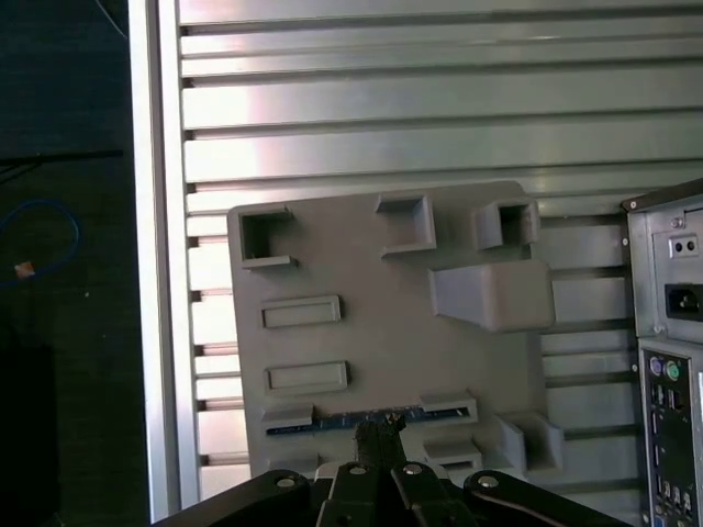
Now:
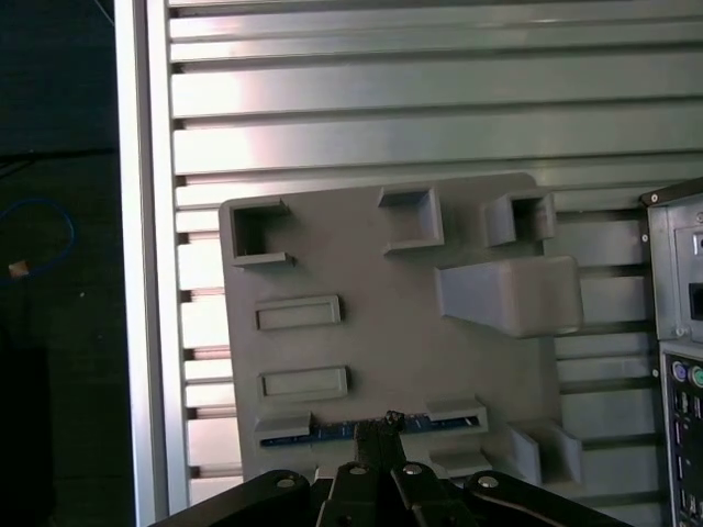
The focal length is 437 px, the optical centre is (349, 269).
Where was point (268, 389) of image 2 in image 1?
[273, 382]
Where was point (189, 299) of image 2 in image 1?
[199, 298]
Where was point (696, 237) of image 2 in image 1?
[672, 241]
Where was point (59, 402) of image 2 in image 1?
[65, 400]
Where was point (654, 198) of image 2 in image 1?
[633, 204]
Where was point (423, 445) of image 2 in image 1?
[417, 434]
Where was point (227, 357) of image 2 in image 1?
[235, 353]
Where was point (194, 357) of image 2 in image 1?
[204, 353]
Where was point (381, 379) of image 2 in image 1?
[379, 373]
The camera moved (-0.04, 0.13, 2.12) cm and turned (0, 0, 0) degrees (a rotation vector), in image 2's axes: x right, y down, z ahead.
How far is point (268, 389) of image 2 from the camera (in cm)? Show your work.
Same point in image 1: (273, 382)
Lens distortion: small
With the camera's turn undone = (273, 382) rotated by (0, 0, 0) degrees = (273, 382)
Parallax in y = 382 - 389 = -7 px, too small to triangulate
Depth ≈ 27.9 cm
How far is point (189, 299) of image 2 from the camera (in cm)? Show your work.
Same point in image 1: (199, 298)
Lens distortion: small
With the camera's turn undone = (199, 298) rotated by (0, 0, 0) degrees = (199, 298)
Parallax in x = 199 - 189 = 10 px
Pixels from centre = 199 - 349 = -150 px
Depth = (focal length × move right - pixels from centre × move ahead) / parallax = (437 × (-0.04) - (-150) × 2.12) / 10 = (-17.48 - (-318)) / 10 = 300.52 / 10 = 30.1 cm
